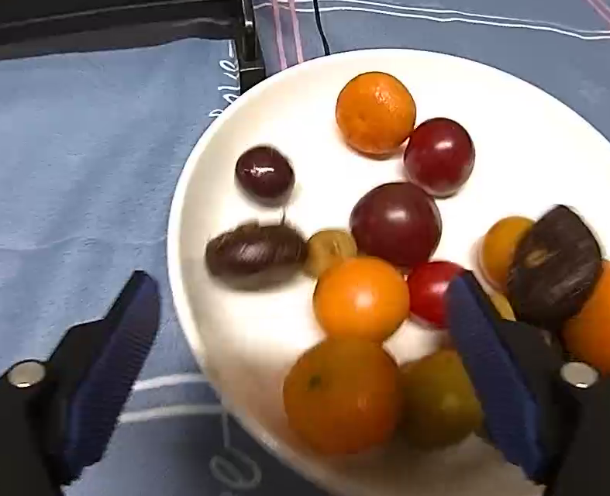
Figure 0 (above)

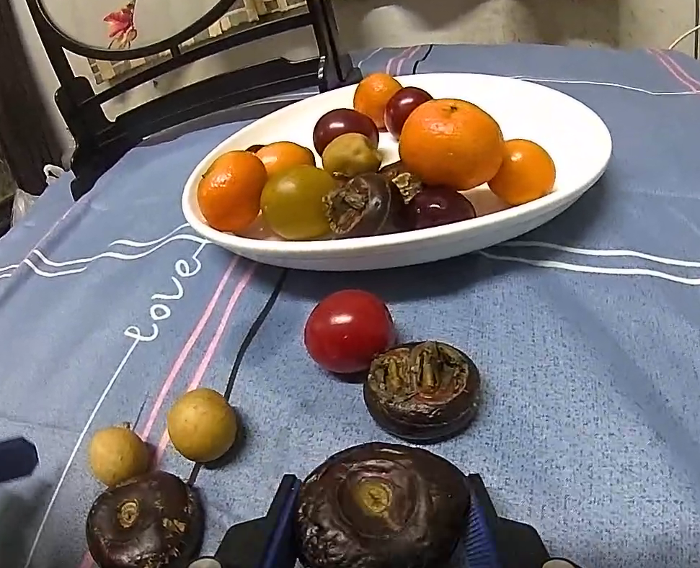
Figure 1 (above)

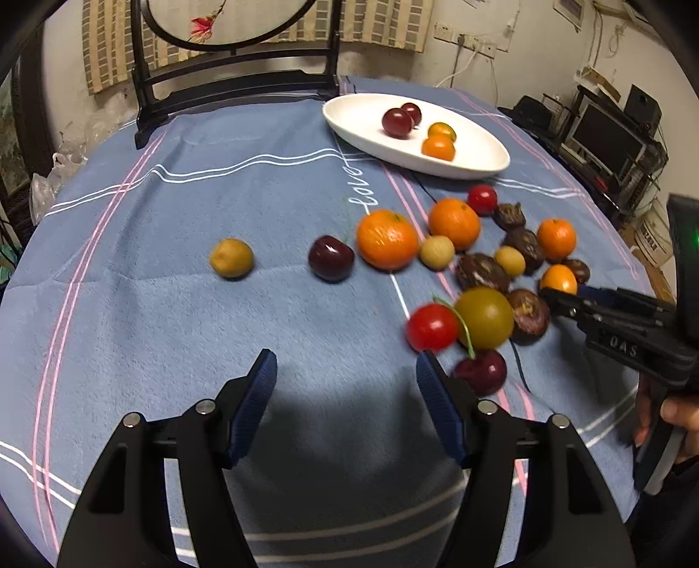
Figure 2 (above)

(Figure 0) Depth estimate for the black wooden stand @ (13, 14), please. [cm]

25.4 centimeters

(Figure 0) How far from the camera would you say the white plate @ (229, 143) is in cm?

22.7 centimeters

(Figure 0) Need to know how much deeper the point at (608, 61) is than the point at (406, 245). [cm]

14.7 centimeters

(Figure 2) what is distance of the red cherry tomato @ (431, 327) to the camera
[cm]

13.2 centimeters

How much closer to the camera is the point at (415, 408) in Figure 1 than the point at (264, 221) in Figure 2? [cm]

7.7 centimeters

